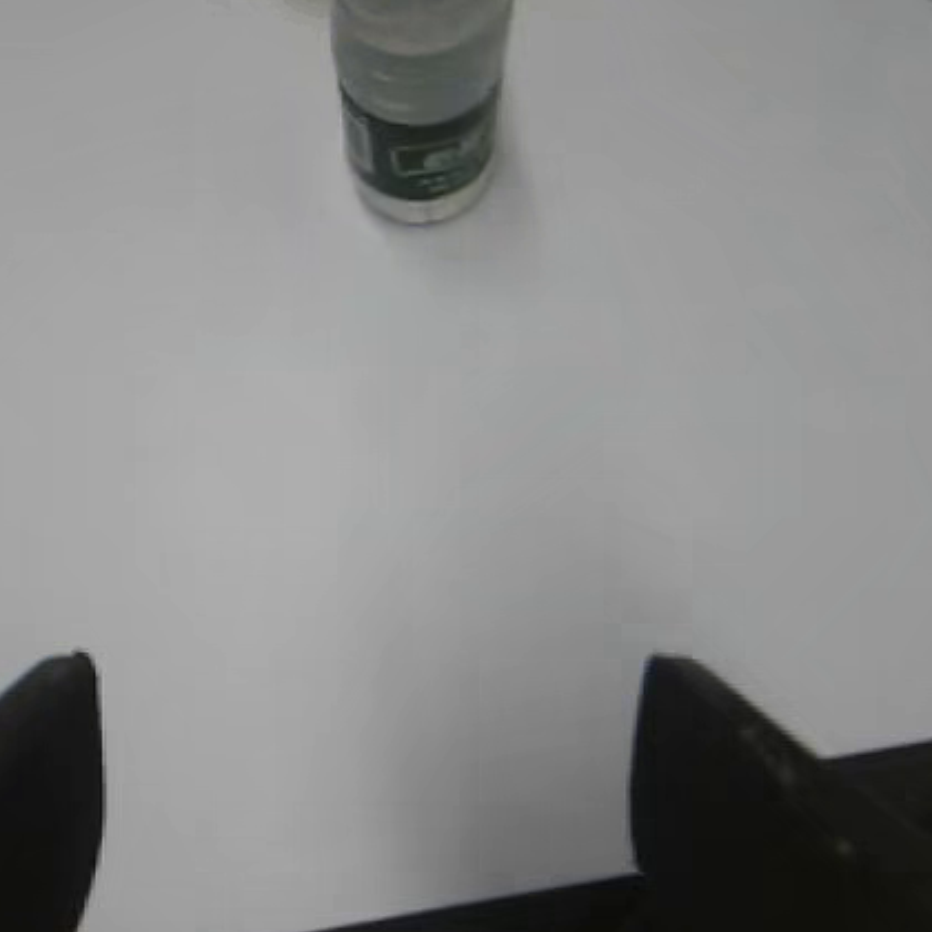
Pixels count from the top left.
How far must the jaws travel forward to reach the level of the bottle seen at (418, 14)?
a. 25.2 cm b. 7.0 cm c. 47.9 cm d. 13.3 cm
Answer: a. 25.2 cm
In the gripper's own coordinates, how far up or down is the bottle seen at (418, 14) from its approach axis?
a. up by 7.5 cm b. down by 7.5 cm
Answer: a. up by 7.5 cm
Lateral offset direction of the bottle seen at (418, 14) relative to the TCP: left or right?
a. right b. left
Answer: a. right
